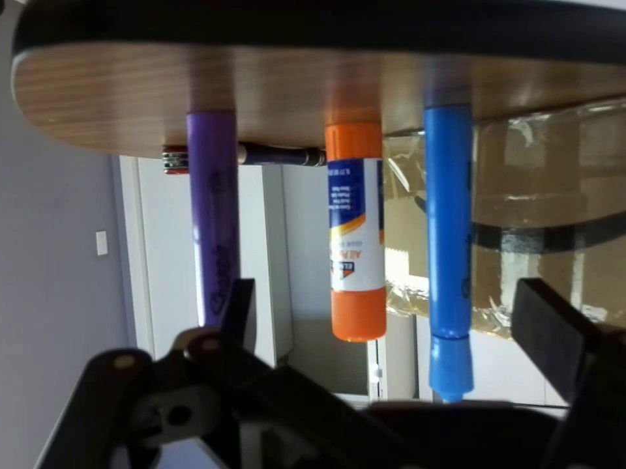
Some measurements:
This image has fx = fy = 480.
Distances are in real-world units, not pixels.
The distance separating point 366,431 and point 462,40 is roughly 3.7 in.
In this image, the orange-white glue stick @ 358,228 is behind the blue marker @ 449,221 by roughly 1.3 in.
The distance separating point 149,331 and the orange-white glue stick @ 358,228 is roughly 99.9 in.
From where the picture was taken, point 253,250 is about 95.2 in away.
